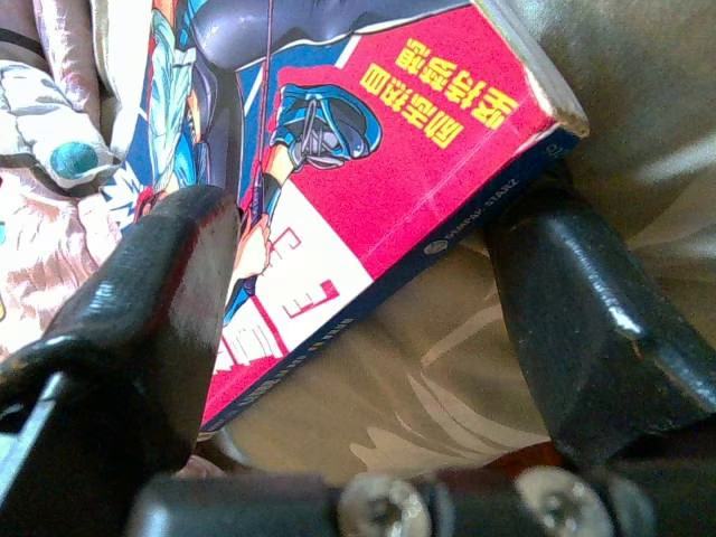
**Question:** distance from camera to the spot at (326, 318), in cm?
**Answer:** Close to 11.2 centimeters.

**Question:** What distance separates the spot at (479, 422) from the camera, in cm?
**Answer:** Roughly 13.3 centimeters from the viewpoint.

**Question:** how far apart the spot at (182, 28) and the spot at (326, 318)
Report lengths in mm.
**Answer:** ~119 millimeters

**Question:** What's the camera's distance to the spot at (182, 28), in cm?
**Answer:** Around 15.6 centimeters.

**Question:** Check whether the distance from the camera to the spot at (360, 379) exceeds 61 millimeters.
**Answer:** Yes

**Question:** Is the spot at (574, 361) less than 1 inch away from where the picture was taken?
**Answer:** No

